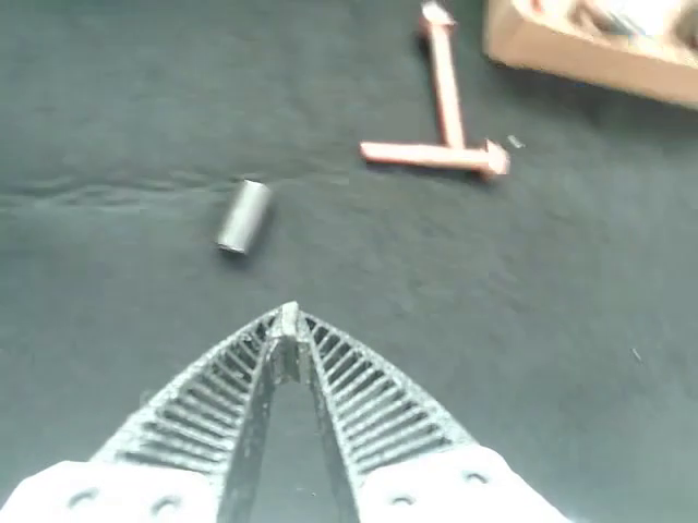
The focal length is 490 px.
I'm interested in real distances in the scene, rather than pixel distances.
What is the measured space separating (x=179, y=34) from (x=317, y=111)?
83 mm

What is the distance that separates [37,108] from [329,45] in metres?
0.151

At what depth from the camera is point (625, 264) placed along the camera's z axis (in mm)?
259

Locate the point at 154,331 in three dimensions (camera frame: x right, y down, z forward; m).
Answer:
(-0.092, 0.032, 0.232)

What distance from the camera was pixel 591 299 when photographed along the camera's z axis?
0.834ft

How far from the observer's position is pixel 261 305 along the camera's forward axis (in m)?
0.238

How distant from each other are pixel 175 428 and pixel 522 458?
20.0 cm

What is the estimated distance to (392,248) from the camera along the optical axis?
24.9cm

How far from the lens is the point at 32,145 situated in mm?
242

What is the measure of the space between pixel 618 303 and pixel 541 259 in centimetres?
4.6

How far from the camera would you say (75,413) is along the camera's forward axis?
223 millimetres

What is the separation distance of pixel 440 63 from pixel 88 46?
0.595ft

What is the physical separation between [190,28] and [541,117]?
7.60 inches

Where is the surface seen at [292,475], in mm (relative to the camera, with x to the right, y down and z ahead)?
(-26, 97, 228)

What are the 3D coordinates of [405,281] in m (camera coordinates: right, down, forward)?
(0.028, 0.009, 0.247)

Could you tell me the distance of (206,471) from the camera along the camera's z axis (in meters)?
0.080

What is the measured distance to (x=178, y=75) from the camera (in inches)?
10.01

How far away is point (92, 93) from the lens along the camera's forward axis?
24.9cm
